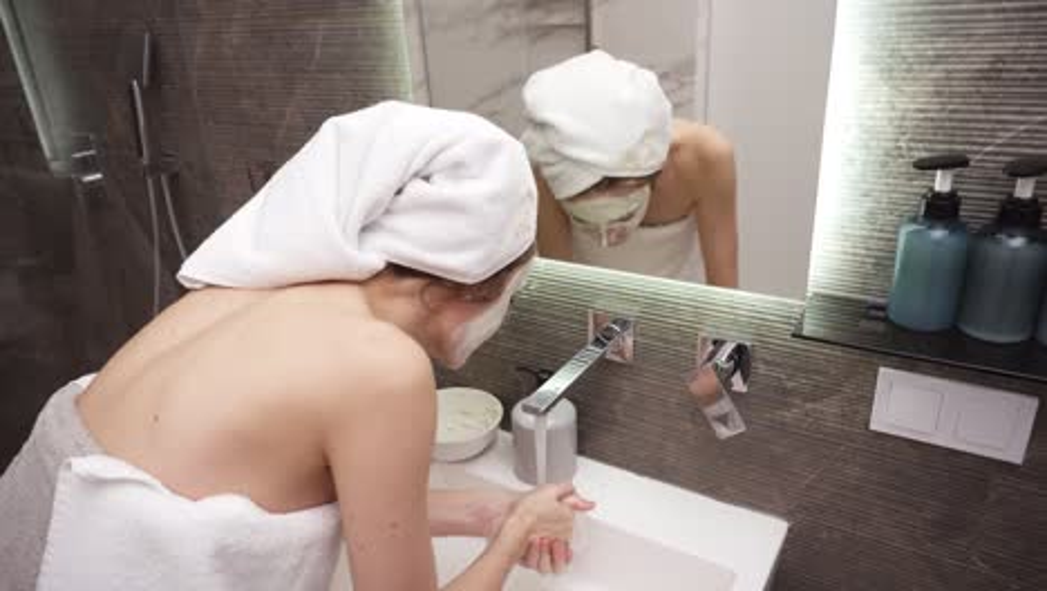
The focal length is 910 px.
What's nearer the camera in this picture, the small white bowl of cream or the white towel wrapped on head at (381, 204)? the white towel wrapped on head
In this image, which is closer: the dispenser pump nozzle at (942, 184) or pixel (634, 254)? the dispenser pump nozzle at (942, 184)
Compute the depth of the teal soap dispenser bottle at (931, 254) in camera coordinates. 86 cm
